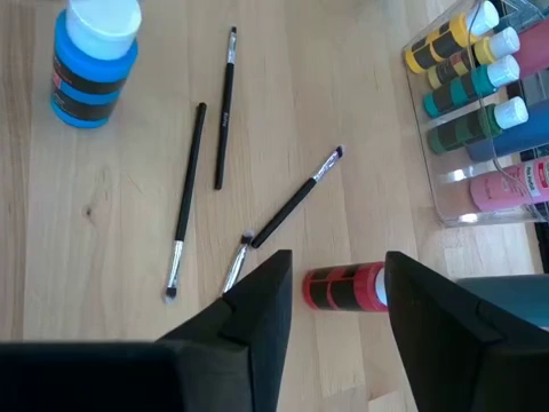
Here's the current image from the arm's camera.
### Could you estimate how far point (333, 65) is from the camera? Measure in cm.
Approximately 36.7 centimeters.

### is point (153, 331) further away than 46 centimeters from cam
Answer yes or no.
No.

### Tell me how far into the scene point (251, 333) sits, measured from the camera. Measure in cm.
6.2 centimeters or so.

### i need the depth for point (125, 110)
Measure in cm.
Estimated at 25.5 centimeters.

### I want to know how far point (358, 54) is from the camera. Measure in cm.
Maybe 39.1 centimeters.

